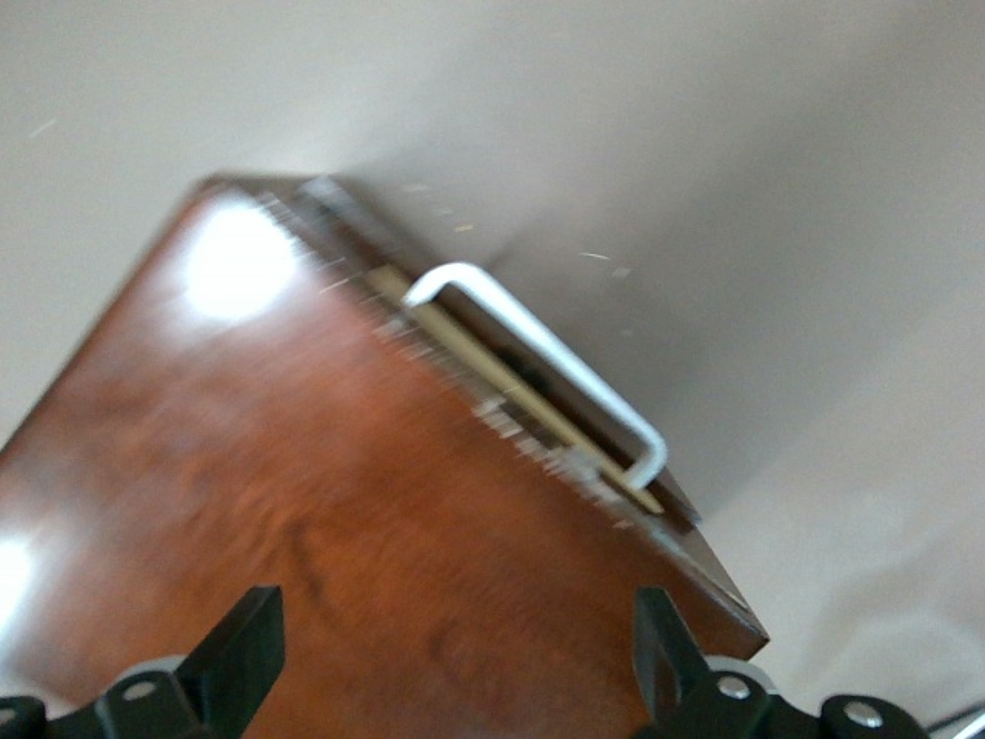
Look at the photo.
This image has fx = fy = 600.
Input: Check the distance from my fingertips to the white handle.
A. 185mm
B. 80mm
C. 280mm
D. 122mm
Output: A
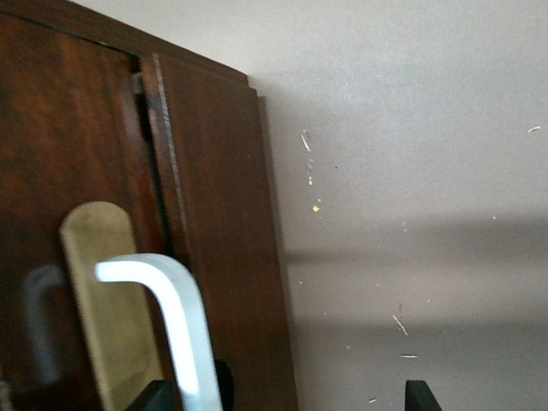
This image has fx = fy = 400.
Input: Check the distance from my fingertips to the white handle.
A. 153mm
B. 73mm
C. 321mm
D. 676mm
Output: B
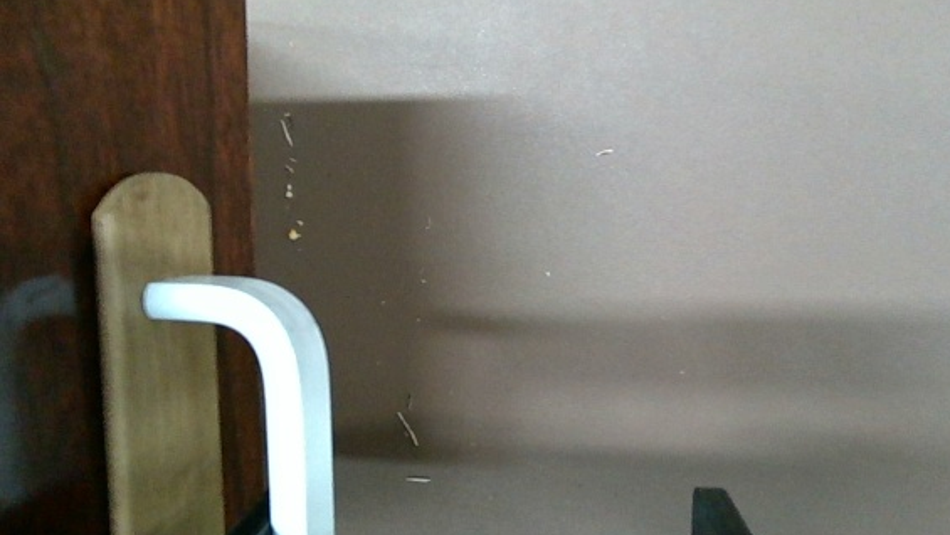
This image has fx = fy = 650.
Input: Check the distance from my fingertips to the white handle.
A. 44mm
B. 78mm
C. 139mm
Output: B
